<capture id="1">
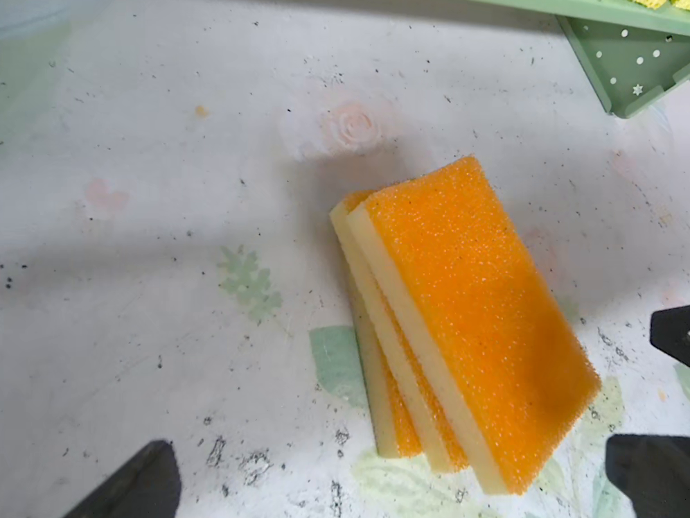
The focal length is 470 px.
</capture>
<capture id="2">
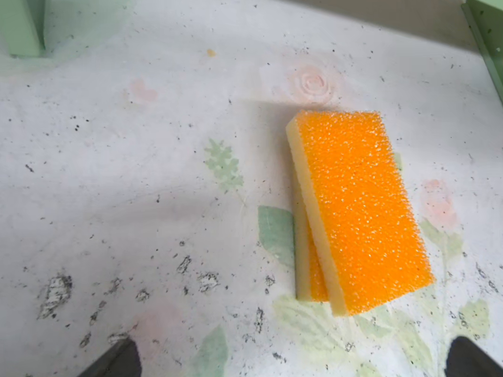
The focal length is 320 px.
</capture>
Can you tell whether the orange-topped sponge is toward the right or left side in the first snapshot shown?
right
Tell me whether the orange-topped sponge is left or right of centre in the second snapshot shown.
right
